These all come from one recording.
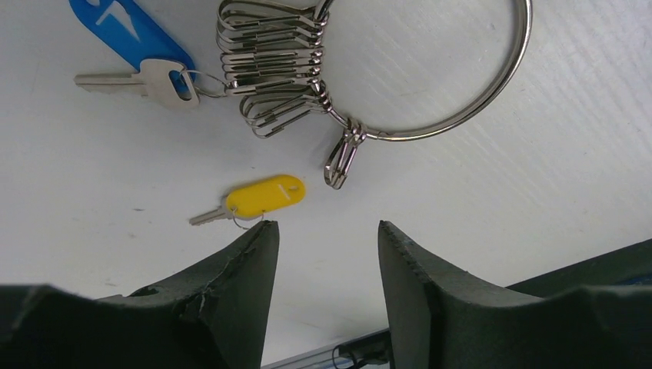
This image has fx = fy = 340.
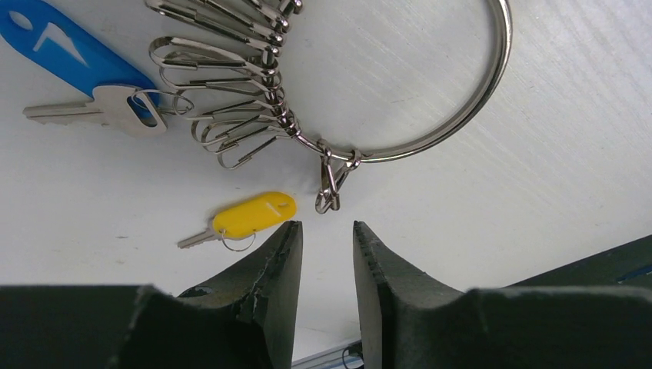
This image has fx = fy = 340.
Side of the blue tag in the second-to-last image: left.
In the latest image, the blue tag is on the left.
